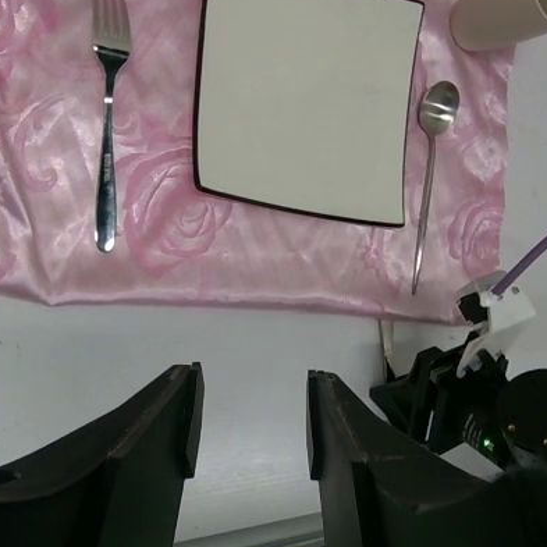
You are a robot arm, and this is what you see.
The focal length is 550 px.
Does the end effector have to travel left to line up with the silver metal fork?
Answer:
Yes
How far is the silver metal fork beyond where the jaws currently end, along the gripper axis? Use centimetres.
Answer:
34.0 cm
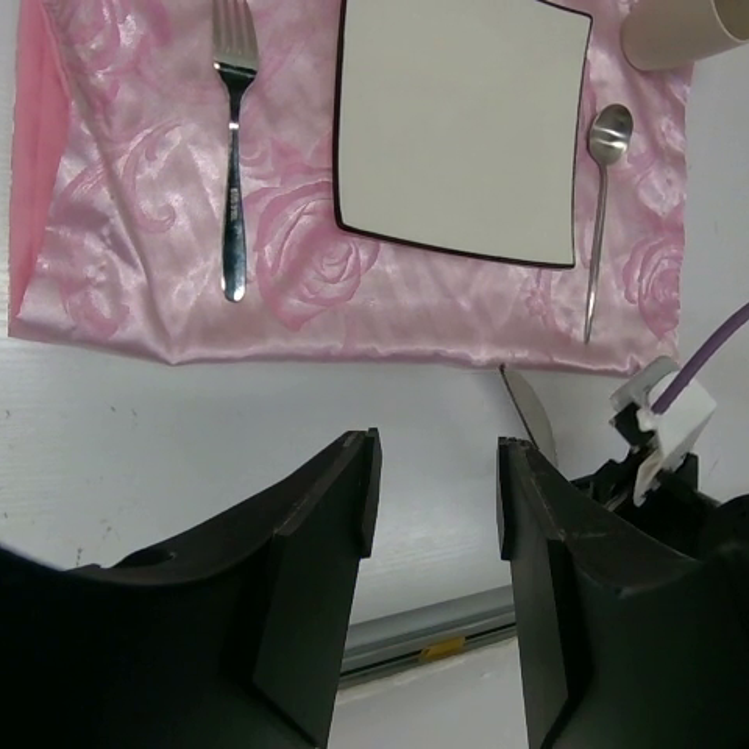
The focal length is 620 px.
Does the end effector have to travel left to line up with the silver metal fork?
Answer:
Yes
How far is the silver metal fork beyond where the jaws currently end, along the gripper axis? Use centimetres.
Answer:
32.4 cm
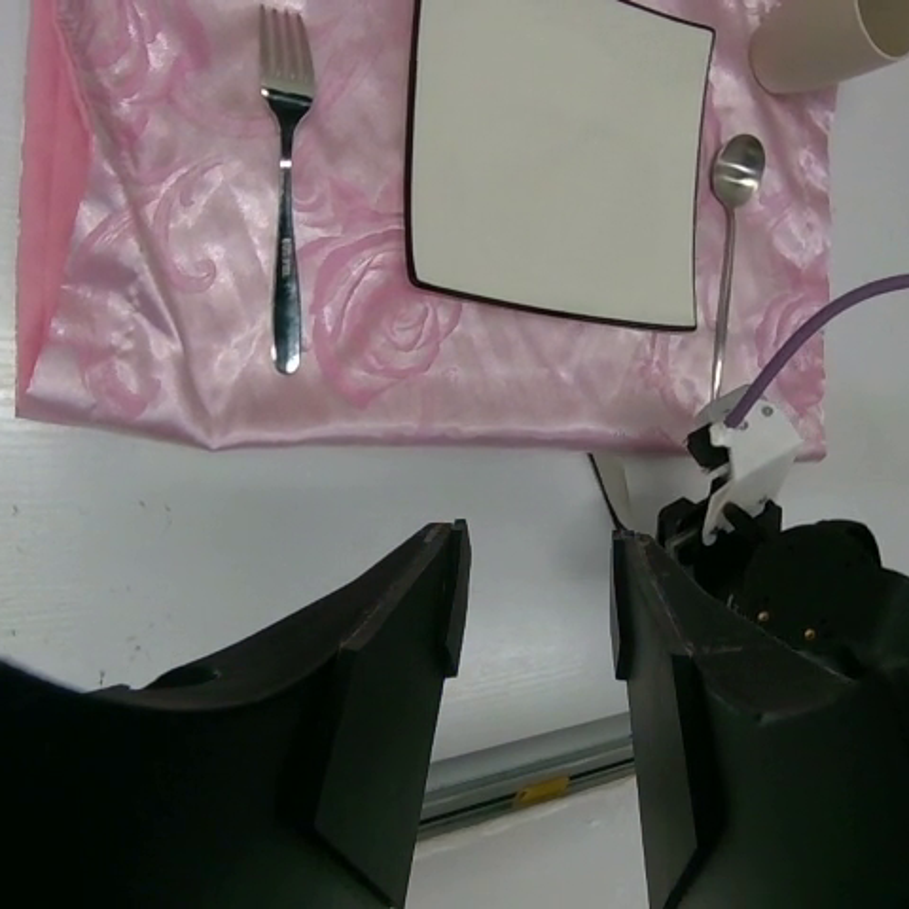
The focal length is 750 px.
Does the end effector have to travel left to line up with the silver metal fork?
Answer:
Yes
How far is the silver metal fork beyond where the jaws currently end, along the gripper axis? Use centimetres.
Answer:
31.9 cm
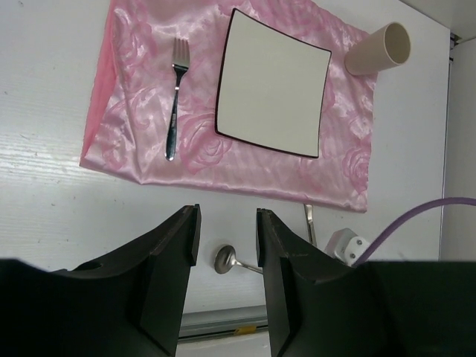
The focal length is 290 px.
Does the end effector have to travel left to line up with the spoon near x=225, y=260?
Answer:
Yes
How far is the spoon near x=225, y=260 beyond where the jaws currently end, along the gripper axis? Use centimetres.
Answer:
11.9 cm
